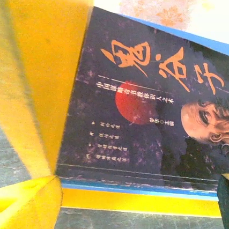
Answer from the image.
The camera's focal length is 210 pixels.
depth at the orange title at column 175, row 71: 20 cm
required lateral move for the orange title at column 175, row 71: right
